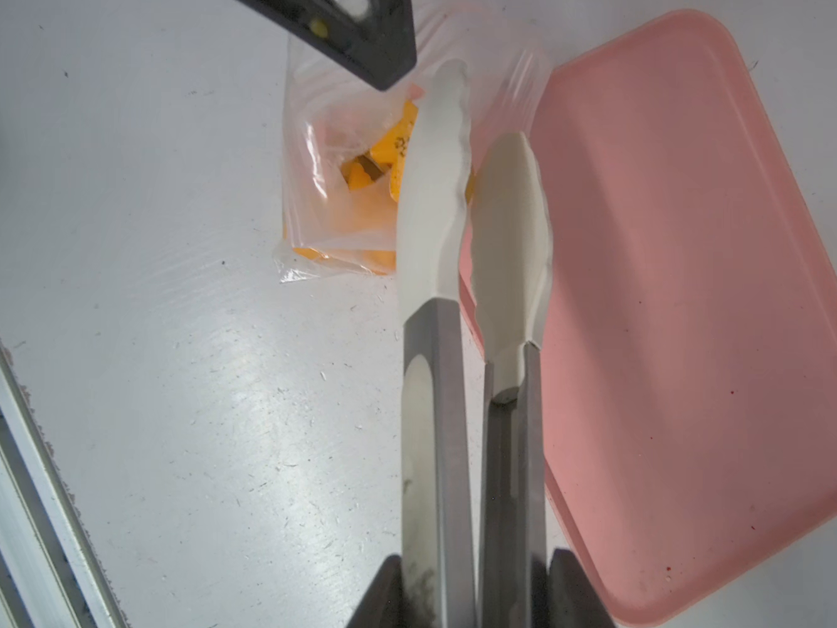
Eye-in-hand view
Q1. How far does the pink tray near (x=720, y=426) sit from the gripper fingertips, in m? Digits only.
A1. 0.247

